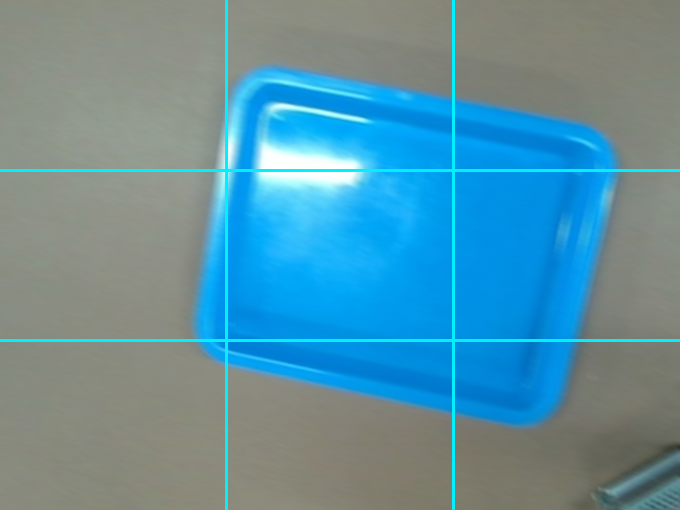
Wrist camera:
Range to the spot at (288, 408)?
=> Around 60.4 centimetres.
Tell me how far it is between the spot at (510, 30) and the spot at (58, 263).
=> Just about 46.8 centimetres.
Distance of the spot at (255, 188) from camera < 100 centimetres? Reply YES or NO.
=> YES
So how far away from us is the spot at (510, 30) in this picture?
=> 56.8 centimetres.
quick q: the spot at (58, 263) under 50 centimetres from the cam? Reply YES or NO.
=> NO
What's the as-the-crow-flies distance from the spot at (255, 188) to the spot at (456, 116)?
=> I'd say 19.2 centimetres.
